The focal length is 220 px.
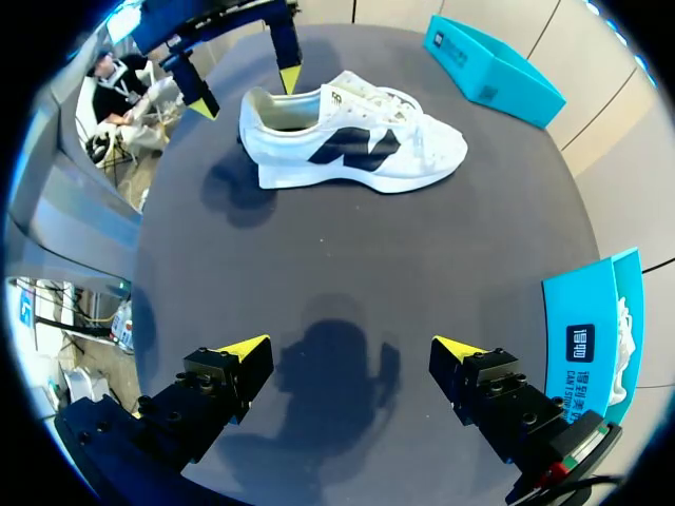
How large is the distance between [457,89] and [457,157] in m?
0.320

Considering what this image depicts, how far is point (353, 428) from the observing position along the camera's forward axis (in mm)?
197

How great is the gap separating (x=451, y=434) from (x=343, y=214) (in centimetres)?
31.8

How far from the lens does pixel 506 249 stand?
10.45 inches

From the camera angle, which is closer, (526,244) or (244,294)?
(244,294)

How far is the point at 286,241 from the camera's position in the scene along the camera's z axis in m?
0.247

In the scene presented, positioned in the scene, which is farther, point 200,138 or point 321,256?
point 200,138

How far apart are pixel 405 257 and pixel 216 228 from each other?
0.782ft

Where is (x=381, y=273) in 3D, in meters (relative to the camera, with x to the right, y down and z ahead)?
(0.032, 0.016, 0.245)

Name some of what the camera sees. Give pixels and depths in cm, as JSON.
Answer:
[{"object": "shoe", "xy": [359, 148], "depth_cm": 21.0}]

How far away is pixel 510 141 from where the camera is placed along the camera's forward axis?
334mm

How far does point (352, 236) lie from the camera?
9.98 inches

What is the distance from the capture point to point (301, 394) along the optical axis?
0.205 meters

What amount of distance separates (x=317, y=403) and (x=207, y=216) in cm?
26.9

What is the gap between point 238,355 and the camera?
7.8cm

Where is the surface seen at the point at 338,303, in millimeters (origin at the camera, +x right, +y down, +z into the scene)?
(-15, 47, 234)

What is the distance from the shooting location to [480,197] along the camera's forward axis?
284 millimetres
